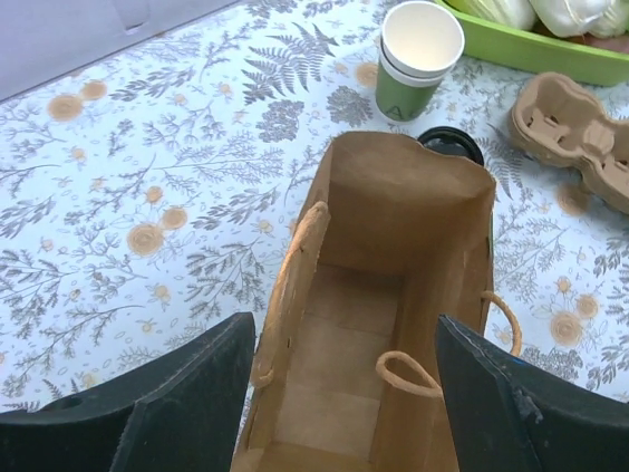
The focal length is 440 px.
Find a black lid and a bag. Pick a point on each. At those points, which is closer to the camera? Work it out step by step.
Black lid: pixel (447, 140), depth: about 56.4 cm
Bag: pixel (346, 452), depth: about 44.7 cm
Comparison: 44.7 < 56.4
Closer to the camera: bag
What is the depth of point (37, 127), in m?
0.525
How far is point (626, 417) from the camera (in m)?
0.065
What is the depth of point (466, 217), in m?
0.326
